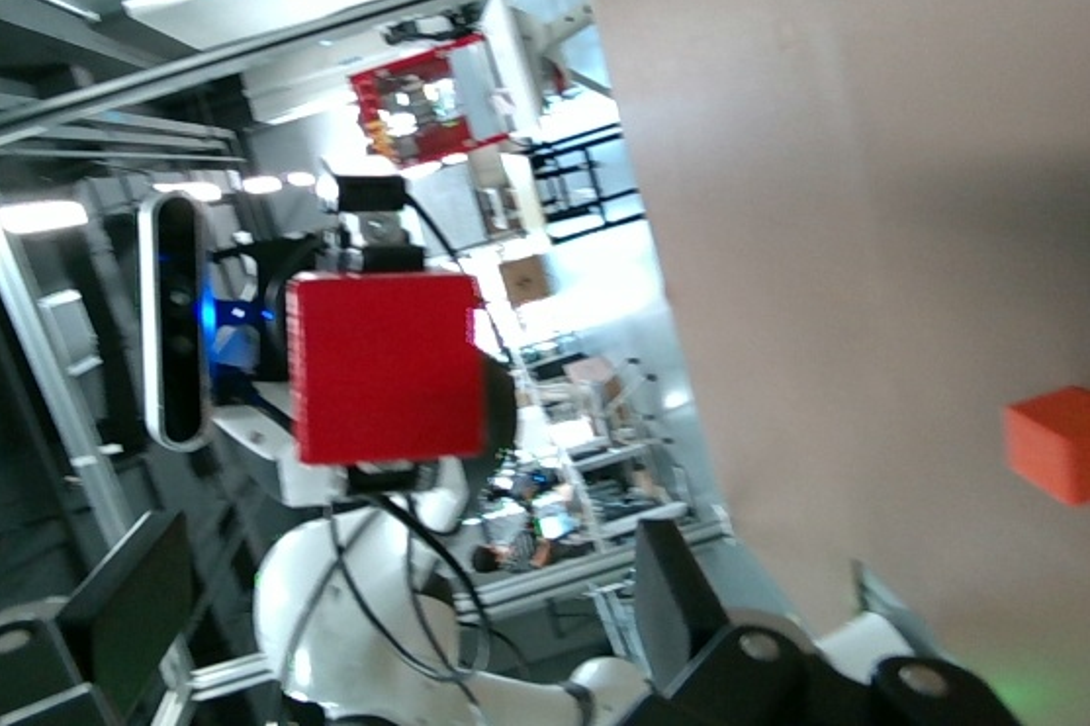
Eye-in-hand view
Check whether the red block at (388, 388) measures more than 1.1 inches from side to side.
Yes
